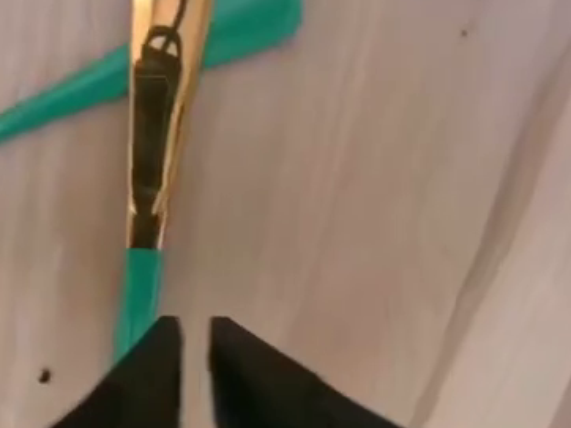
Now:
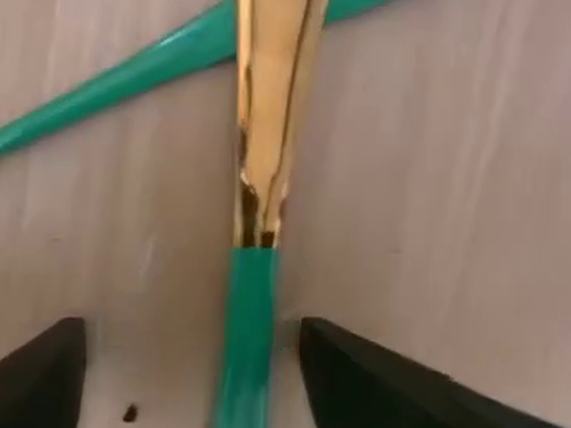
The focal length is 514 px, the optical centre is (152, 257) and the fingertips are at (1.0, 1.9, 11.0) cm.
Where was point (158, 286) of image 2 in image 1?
[64, 279]
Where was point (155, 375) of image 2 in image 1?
[62, 348]
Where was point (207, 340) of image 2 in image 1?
[101, 321]
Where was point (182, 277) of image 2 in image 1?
[83, 271]
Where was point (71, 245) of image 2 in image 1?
out of view
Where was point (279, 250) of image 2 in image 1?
[165, 251]
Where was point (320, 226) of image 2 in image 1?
[198, 232]
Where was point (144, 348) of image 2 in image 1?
[53, 327]
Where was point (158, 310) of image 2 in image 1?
[64, 298]
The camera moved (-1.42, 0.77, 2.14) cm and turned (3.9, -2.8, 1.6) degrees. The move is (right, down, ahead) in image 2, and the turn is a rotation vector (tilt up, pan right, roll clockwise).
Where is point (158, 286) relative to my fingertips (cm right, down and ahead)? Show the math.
Match in image 1: (64, 279)
Lens distortion: small
Corrected for the turn = (64, 279) rotated by (-3.9, 2.8, -1.6) degrees = (90, 316)
Shift in x = 90 - 158 = -68 px
Pixels from centre = 90 - 152 = -62 px
Depth = (focal length * move right - pixels from centre * move ahead) / shift = (514 * (-1.42) - (-62) * 2.14) / (-68) = (-729.88 - (-132.68)) / (-68) = -597.2 / (-68) = 8.8 cm
Right of the camera = (x - centre x) * depth / focal length = (158 - 152) * 8.8 / 514 = 0.1 cm
Down from the camera = (y - centre y) * depth / focal length = (286 - 257) * 8.8 / 514 = 0.5 cm
Offset = (right, down, depth) - fingertips = (0.1, 0.5, 8.8) - (1.0, 1.9, 11.0) = (-0.9, -1.4, -2.2) cm
Between the fingers? no
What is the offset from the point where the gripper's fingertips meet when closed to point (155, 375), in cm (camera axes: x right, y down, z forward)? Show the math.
Match in image 1: (62, 348)
Lens distortion: small
Corrected for the turn = (62, 348) rotated by (-3.9, 2.8, -1.6) degrees = (90, 386)
Shift in x = 90 - 155 = -65 px
Pixels from centre = 90 - 152 = -62 px
Depth = (focal length * move right - pixels from centre * move ahead) / shift = (514 * (-1.42) - (-62) * 2.14) / (-65) = (-729.88 - (-132.68)) / (-65) = -597.2 / (-65) = 9.2 cm
Right of the camera = (x - centre x) * depth / focal length = (155 - 152) * 9.2 / 514 = 0.1 cm
Down from the camera = (y - centre y) * depth / focal length = (375 - 257) * 9.2 / 514 = 2.1 cm
Offset = (right, down, depth) - fingertips = (0.1, 2.1, 9.2) - (1.0, 1.9, 11.0) = (-0.9, 0.2, -1.8) cm
Between the fingers? yes
